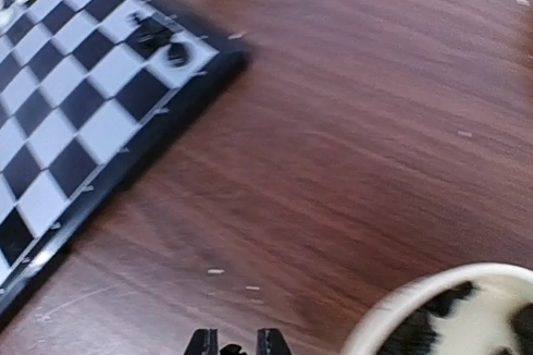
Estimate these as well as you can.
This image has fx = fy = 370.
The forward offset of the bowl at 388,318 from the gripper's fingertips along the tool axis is 3.0 centimetres.
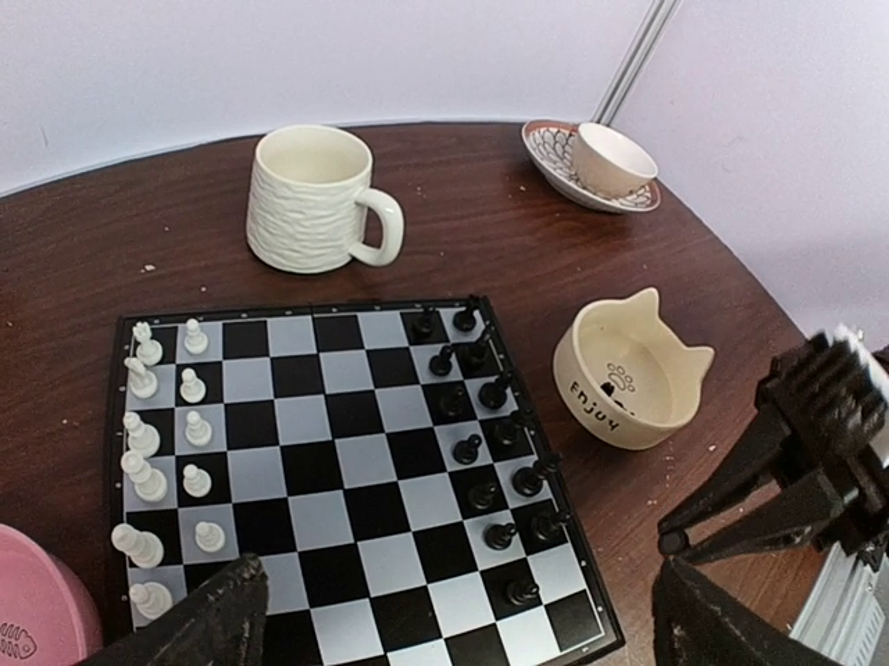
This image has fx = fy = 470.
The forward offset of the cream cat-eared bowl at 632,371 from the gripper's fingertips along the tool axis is 28.3 centimetres.
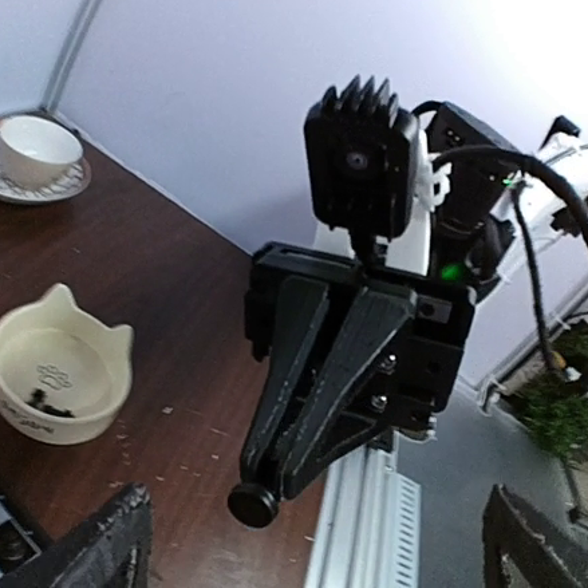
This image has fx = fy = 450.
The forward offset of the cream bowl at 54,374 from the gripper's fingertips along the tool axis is 21.6 centimetres.
